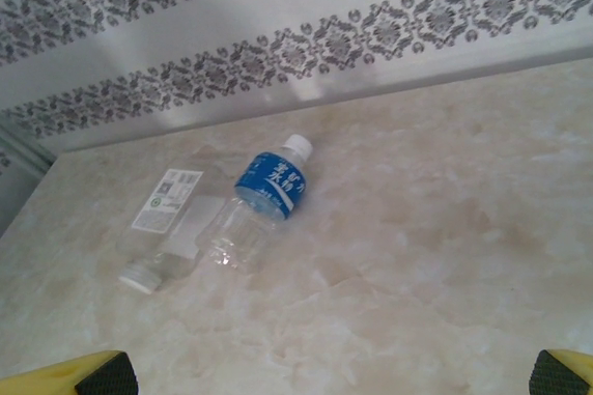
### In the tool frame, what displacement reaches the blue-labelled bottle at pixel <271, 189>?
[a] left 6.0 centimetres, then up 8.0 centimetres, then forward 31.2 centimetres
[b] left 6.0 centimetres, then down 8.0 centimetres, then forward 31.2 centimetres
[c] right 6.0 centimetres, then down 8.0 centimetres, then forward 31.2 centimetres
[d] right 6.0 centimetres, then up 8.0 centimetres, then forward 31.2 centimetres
b

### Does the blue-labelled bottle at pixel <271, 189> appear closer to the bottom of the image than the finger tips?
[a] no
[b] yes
a

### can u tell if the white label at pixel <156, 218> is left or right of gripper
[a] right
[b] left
b

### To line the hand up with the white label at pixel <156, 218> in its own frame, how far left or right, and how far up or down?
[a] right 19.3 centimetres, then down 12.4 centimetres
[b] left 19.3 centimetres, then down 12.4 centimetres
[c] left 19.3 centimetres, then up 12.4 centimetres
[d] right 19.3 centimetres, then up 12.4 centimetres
b

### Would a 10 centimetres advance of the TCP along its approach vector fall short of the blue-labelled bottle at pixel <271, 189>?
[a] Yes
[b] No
a

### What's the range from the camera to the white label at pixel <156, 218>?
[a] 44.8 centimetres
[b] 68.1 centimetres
a

